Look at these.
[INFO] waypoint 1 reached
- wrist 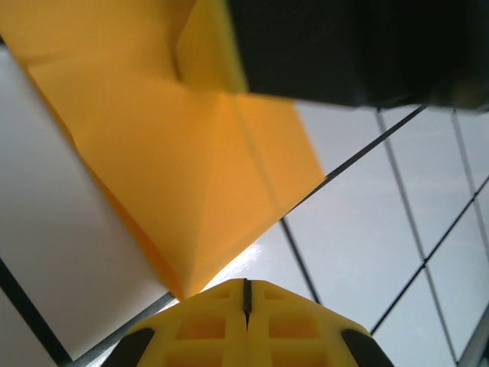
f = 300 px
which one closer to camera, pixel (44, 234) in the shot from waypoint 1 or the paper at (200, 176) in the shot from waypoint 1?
pixel (44, 234) in the shot from waypoint 1
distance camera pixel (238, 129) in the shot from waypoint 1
134 millimetres
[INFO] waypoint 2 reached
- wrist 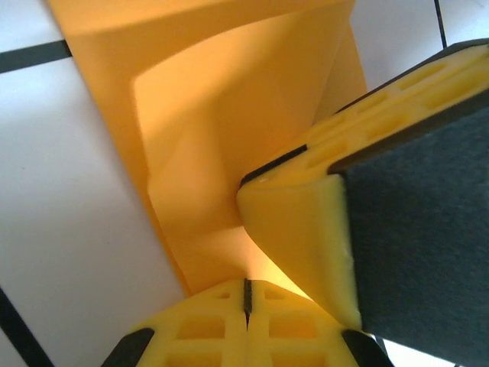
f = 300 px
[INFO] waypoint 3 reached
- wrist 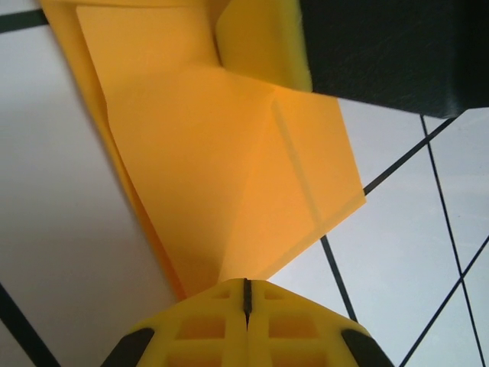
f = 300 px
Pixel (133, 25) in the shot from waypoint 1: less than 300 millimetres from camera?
yes
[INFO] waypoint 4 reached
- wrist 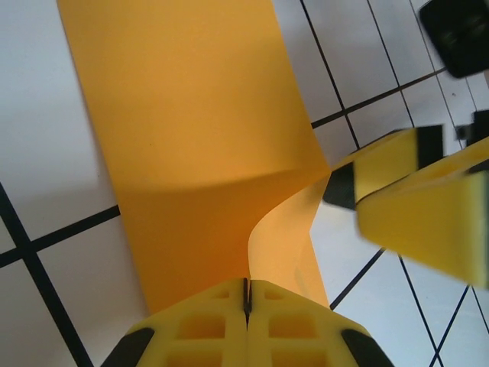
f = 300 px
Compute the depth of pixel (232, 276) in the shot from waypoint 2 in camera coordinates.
93 millimetres
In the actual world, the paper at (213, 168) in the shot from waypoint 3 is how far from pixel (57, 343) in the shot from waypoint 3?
65 millimetres
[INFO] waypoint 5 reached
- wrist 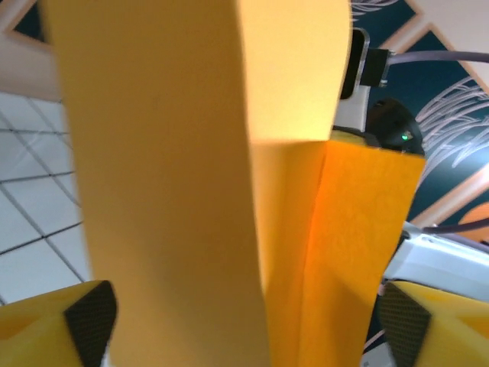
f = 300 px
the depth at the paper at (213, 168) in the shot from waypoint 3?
102 millimetres
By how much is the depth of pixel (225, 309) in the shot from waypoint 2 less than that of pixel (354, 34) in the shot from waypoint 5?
108 millimetres
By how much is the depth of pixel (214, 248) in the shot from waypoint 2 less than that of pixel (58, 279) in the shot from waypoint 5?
299 millimetres
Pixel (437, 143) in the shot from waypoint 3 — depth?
183 millimetres
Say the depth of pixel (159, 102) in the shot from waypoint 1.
115 millimetres
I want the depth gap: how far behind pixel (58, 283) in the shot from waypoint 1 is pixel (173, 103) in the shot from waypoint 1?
22 millimetres
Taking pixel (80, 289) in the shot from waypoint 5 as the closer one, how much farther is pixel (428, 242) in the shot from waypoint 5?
220 millimetres
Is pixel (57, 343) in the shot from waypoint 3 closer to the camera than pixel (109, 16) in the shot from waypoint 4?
yes
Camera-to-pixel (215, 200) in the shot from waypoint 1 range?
128 millimetres
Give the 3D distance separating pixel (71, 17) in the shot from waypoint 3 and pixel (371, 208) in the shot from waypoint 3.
140 millimetres
